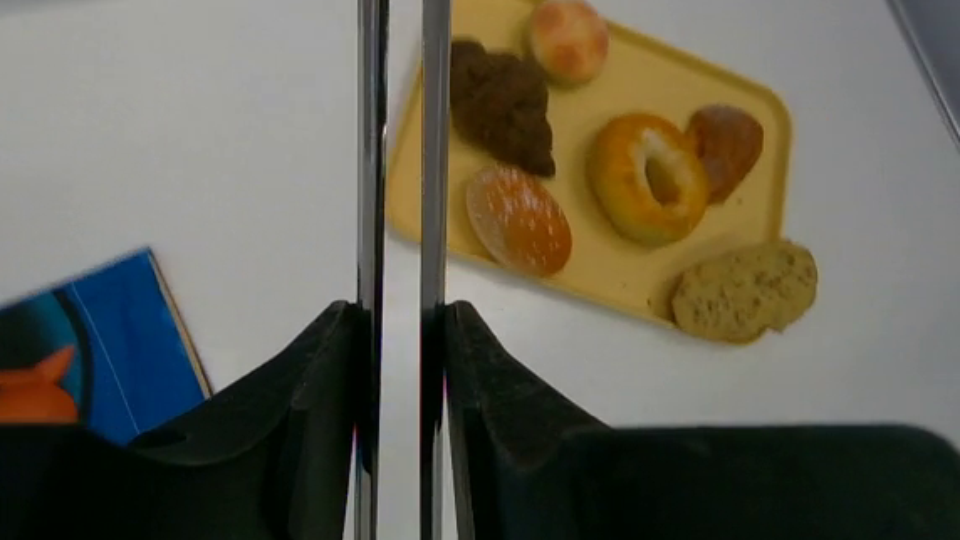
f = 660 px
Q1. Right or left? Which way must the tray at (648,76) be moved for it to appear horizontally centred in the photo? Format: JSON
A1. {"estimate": "left"}

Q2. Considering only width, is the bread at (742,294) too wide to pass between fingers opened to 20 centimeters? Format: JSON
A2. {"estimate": false}

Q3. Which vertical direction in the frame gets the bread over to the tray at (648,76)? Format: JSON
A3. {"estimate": "up"}

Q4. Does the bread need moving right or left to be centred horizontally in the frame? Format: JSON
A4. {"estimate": "left"}

